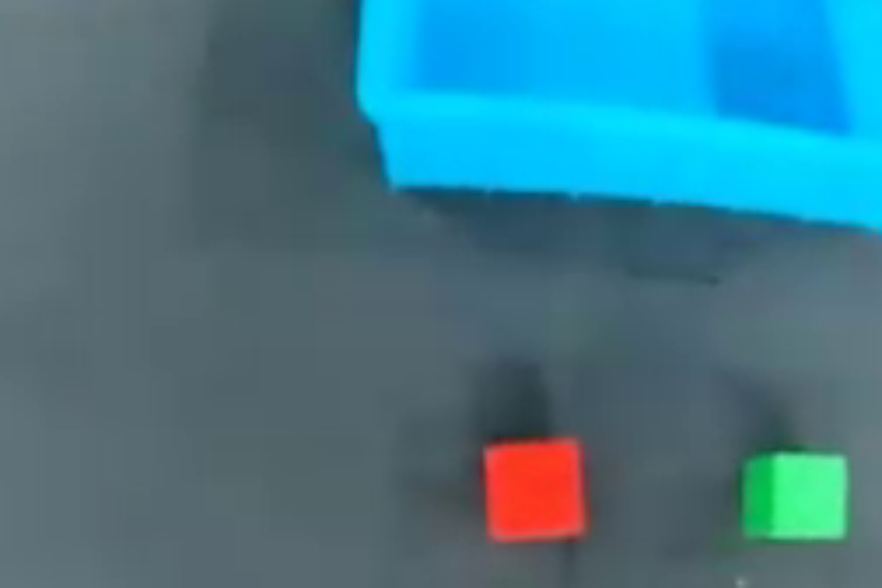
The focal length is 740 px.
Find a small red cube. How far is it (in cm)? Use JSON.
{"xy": [537, 481], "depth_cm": 24.3}
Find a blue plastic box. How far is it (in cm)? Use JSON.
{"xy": [628, 8], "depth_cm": 30.5}
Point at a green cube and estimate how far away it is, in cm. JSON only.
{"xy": [792, 495], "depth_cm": 24.5}
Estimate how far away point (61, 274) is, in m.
0.28
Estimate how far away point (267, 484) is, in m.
0.27
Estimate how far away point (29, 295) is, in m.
0.27
